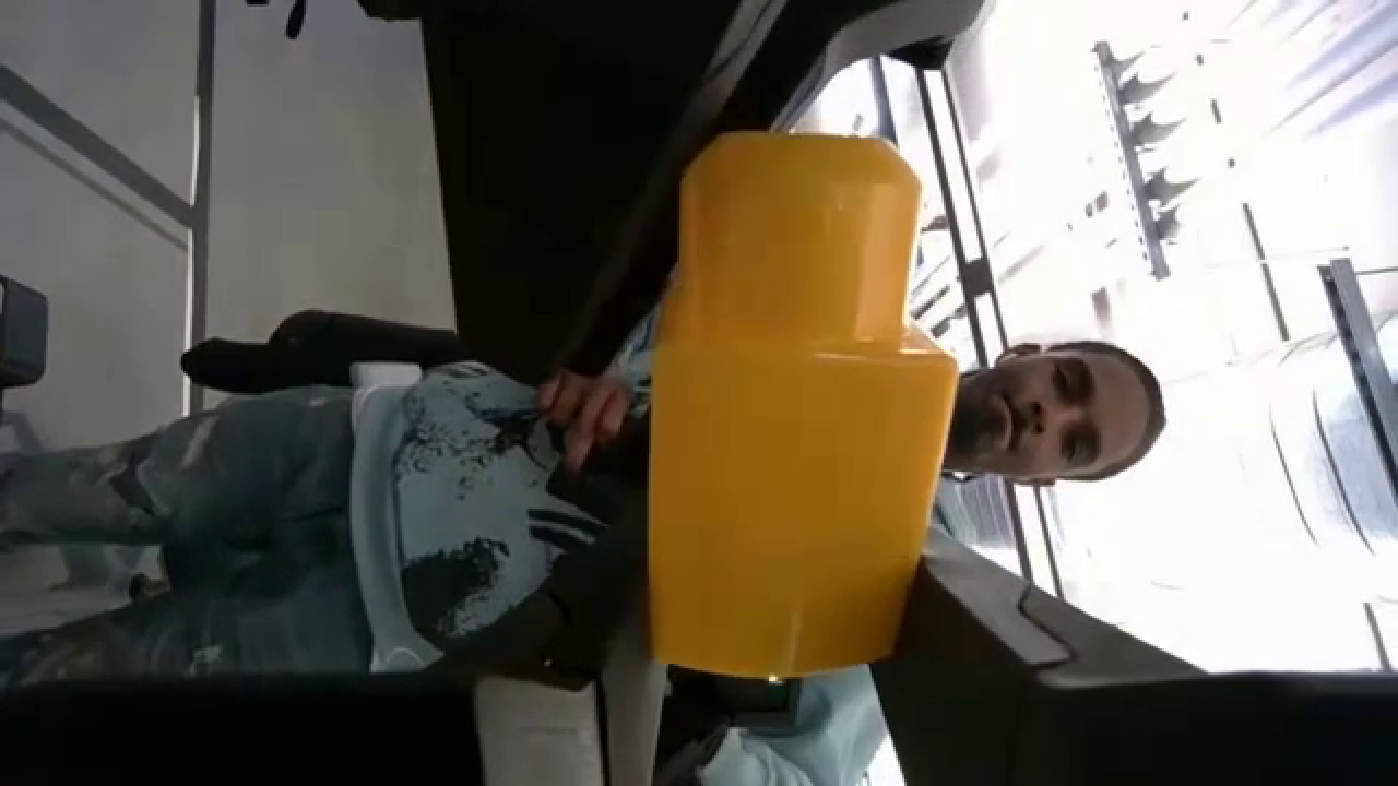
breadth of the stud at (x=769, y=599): 33 mm
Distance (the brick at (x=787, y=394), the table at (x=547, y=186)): 32 mm
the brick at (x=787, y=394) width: 33 mm
